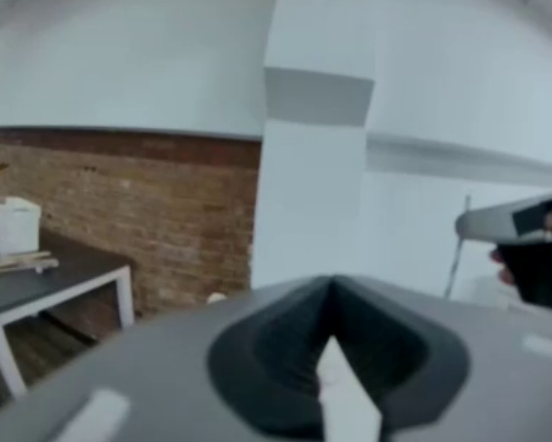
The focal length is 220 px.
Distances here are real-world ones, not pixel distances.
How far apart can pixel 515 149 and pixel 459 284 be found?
84.1 centimetres

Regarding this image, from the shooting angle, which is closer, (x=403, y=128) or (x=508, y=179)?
(x=403, y=128)

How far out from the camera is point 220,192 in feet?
3.421

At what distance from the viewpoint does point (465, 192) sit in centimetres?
88.3

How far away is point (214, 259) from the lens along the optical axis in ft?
3.543

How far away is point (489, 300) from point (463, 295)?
224mm

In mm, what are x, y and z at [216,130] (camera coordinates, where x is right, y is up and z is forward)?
(-267, 373, 875)

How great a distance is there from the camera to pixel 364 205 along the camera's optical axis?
3.144 ft

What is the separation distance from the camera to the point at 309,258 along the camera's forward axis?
32.83 inches

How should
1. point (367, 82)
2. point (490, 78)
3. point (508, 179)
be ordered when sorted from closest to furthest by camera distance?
1. point (367, 82)
2. point (490, 78)
3. point (508, 179)

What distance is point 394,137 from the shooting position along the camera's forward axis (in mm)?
801

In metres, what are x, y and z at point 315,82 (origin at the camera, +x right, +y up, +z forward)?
(0.122, 0.476, 0.638)

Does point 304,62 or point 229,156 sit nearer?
point 304,62

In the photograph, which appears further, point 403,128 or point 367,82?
point 403,128

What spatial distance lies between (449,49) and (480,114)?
41.3 centimetres

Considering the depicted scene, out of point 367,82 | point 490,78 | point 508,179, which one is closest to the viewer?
point 367,82

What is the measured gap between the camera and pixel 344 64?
0.588m

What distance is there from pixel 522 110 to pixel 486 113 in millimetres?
378

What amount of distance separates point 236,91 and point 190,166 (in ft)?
1.410

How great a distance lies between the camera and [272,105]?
0.744m

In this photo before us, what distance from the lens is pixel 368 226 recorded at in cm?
96.7

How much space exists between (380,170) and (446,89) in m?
0.550

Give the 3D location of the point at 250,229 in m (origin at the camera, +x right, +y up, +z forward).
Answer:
(-0.117, -0.041, 1.043)
